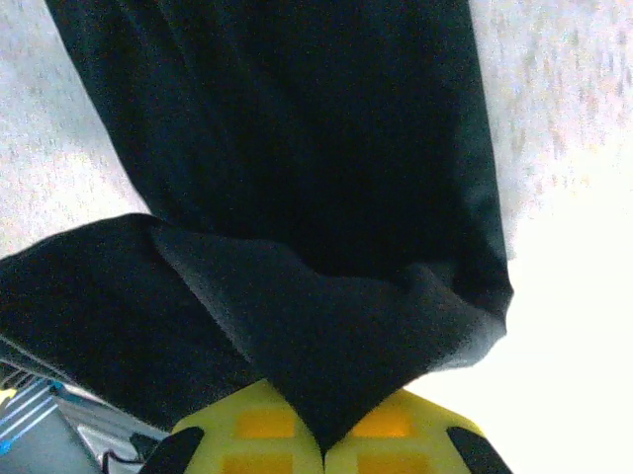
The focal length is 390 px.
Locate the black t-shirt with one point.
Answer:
(326,336)

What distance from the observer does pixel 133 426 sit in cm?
53.6

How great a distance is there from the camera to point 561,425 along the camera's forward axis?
211 mm

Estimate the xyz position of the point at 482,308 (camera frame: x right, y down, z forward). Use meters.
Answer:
(0.073, 0.030, 0.172)

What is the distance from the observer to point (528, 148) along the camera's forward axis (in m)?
0.16

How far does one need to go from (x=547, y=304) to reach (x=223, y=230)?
184 mm

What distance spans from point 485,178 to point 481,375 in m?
0.12

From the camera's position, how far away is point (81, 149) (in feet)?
0.96

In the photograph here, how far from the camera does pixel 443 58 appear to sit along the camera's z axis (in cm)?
15.2

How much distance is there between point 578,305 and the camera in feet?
0.58

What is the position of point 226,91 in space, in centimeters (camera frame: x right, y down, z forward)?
(-4.8, -7.8, 20.1)

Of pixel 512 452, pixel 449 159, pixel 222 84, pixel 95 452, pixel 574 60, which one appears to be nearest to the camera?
pixel 574 60

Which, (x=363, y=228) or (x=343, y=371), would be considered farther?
(x=363, y=228)

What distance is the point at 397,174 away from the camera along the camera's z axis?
0.18 m

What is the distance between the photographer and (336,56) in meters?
0.17

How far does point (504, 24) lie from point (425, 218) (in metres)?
0.08

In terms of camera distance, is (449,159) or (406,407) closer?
(406,407)

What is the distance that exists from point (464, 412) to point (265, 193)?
0.18 metres
